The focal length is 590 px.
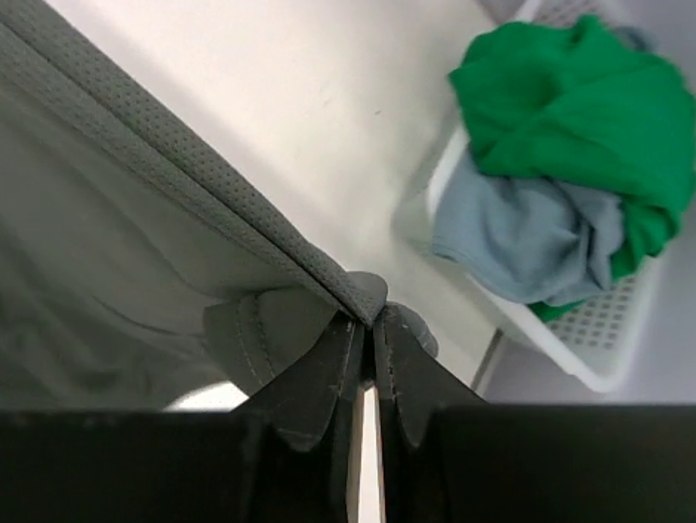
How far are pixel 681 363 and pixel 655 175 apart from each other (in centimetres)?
18.7

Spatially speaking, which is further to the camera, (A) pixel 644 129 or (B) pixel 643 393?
(B) pixel 643 393

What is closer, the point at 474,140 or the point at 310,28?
the point at 474,140

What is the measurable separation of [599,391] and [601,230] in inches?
7.70

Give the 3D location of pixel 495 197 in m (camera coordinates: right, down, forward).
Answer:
(0.102, -0.044, 0.398)

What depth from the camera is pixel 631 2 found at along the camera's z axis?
553 millimetres

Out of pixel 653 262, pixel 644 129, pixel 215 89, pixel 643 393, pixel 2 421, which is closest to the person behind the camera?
pixel 2 421

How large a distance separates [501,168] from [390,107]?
16.7 cm

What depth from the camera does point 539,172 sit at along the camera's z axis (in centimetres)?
37.7

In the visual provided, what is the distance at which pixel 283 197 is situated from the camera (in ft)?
1.496

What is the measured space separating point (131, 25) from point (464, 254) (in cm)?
27.9

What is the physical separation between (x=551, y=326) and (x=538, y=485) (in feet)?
1.863

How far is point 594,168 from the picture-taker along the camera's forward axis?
14.30 inches

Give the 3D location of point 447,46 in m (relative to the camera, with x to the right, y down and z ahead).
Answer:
(0.100, -0.214, 0.568)

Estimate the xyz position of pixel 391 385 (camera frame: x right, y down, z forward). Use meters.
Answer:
(0.007, 0.020, 0.094)

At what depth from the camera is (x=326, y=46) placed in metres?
0.489

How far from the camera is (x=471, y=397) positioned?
0.282 ft

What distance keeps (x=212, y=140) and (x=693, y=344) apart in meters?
0.420

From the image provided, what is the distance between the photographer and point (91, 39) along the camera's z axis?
387 mm

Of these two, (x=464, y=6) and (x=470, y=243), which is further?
(x=464, y=6)

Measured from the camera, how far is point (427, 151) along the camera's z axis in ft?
1.774

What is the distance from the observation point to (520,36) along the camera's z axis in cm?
39.7

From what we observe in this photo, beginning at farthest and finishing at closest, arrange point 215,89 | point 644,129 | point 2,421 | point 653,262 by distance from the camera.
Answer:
point 653,262
point 215,89
point 644,129
point 2,421
